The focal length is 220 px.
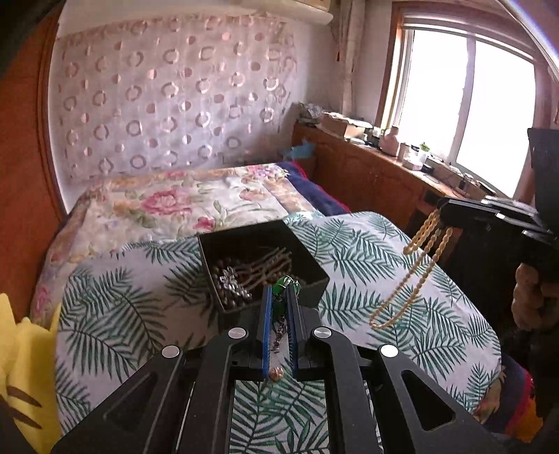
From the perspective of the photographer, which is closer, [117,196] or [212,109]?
[117,196]

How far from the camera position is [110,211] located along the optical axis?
79.6 centimetres

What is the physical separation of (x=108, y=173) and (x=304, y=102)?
2087mm

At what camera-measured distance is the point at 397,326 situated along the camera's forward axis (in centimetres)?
25.5

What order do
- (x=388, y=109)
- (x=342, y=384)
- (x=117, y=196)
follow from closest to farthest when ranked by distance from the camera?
(x=342, y=384) < (x=117, y=196) < (x=388, y=109)

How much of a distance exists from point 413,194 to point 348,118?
909mm

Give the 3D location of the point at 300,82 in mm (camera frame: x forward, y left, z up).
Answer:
(1780, -216, 1598)

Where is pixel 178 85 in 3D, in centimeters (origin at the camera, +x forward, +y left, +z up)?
(133.2, 85.2, 129.2)

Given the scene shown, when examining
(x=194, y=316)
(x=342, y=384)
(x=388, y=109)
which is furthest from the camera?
(x=388, y=109)

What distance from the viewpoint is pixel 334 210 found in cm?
106.6

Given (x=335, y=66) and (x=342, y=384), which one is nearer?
(x=342, y=384)

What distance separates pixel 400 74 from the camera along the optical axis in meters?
1.316

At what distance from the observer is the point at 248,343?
7.7cm

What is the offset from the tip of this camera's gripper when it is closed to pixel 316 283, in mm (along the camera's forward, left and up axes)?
(101, -41, -16)

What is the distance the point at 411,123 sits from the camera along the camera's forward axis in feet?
4.841

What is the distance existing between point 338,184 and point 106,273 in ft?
5.769

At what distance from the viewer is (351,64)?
1.502 meters

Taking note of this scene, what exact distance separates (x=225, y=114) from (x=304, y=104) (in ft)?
2.667

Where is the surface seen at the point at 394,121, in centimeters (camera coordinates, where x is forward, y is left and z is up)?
(161.2, -109.5, 111.3)

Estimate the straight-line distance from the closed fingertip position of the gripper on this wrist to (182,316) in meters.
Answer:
0.167

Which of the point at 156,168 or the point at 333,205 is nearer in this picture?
the point at 333,205

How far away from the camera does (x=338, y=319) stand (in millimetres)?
260

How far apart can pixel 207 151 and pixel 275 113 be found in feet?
2.522

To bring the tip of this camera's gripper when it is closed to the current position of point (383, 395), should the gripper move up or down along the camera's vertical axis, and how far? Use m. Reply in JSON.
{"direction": "down", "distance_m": 0.017}

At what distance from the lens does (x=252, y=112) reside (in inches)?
70.48

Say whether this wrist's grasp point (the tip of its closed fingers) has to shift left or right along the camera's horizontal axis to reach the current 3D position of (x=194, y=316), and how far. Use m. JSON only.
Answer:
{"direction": "left", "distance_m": 0.103}

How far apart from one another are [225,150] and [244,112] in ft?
1.364
